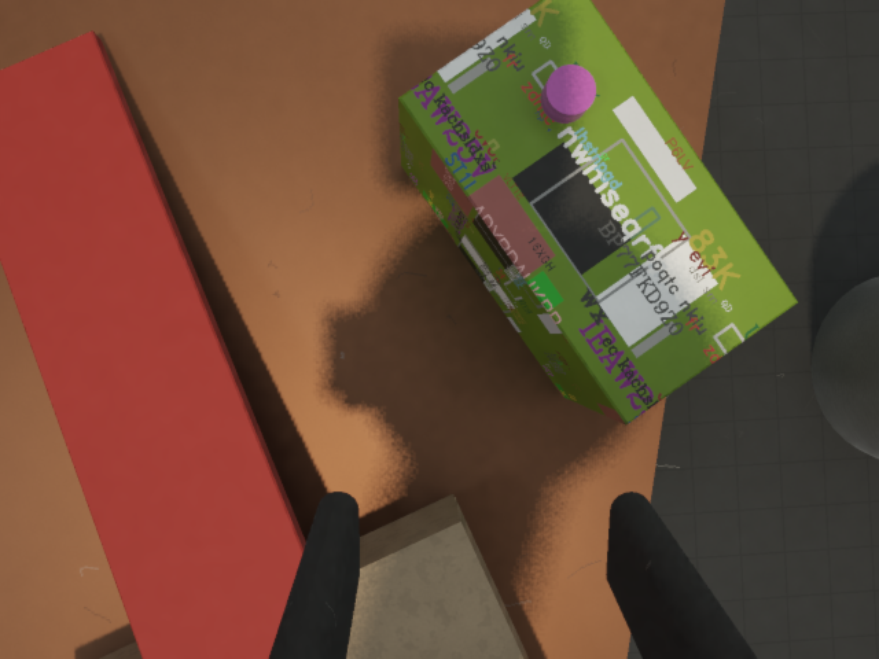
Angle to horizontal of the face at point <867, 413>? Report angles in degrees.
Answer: 83
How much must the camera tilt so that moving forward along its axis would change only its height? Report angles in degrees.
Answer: 2
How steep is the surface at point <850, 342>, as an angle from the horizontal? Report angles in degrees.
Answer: 83
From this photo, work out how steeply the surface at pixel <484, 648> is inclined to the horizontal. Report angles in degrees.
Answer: 0
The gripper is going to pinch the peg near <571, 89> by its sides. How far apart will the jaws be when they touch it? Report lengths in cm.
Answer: 1
